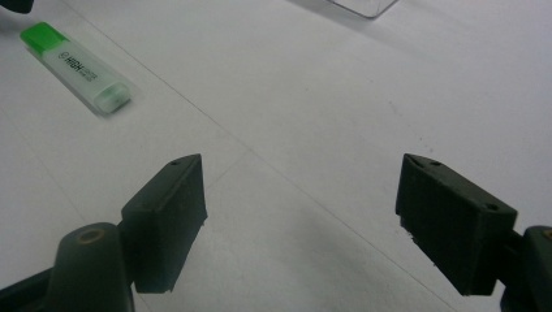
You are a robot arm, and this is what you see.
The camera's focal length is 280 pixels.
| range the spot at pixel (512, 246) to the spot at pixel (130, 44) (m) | 0.263 |
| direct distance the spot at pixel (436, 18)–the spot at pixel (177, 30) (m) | 0.218 |
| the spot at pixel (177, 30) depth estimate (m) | 0.237 |
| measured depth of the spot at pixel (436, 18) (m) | 0.236 |
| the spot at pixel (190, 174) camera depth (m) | 0.086 |
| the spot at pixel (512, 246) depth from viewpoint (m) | 0.066 |
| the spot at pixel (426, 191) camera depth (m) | 0.084 |
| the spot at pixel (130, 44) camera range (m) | 0.229 |
